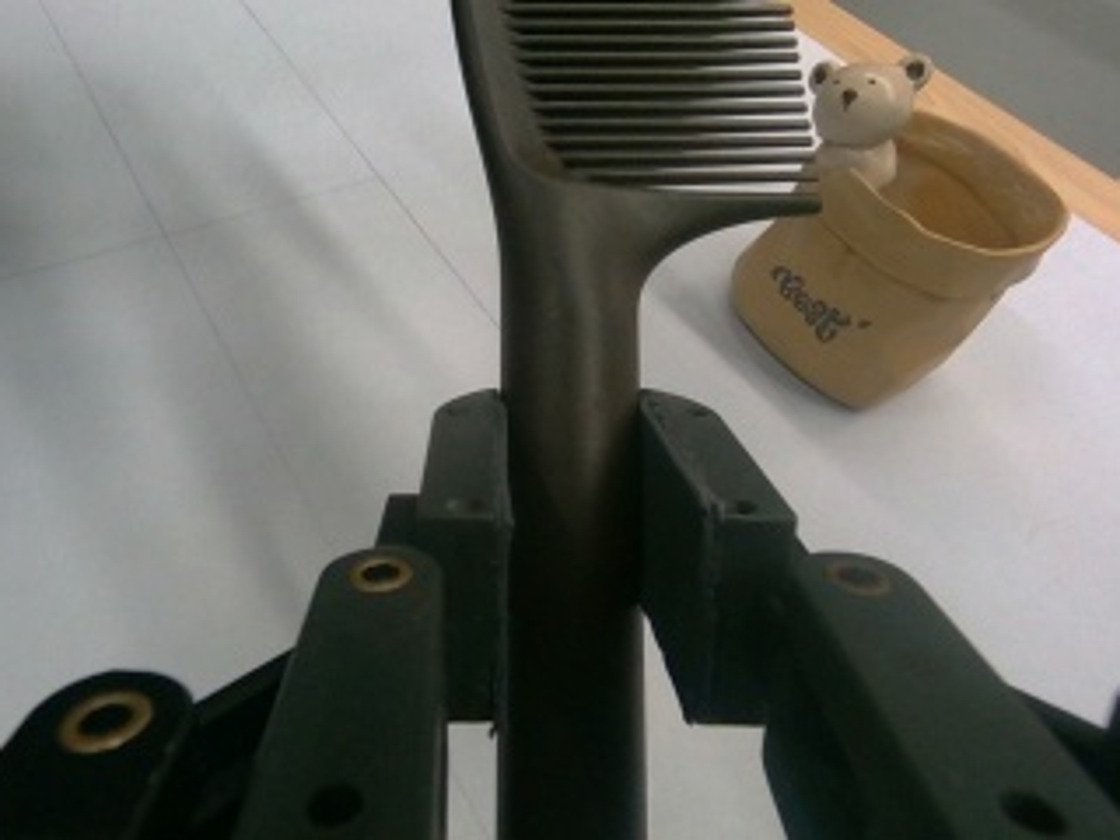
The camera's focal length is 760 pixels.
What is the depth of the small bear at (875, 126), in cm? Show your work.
Physical size: about 3.6 cm
Edge pixels: (870, 64), (881, 186)
Apparent size = sqrt((881 - 870)^2 + (186 - 64)^2) = 122 px
Distance = focal length * physical size / apparent size = 760 * 3.6 / 122 = 22.4 cm
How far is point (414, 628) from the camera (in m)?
0.061
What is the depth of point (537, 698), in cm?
8.0
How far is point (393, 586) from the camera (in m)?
0.067
